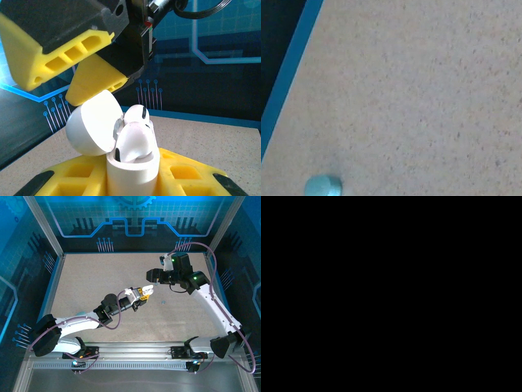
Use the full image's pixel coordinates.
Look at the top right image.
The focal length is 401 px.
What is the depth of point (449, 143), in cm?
47.8
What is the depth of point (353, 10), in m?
0.669
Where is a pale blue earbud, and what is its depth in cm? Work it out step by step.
Pixel: (322, 190)
Opposite edges: (305, 190), (342, 190)
Span in the image = 342 - 305 = 37 px
True span ~ 5.4 cm
Depth = focal length * true span / span in the image = 401 * 5.4 / 37 = 58.5 cm
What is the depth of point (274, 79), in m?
0.780
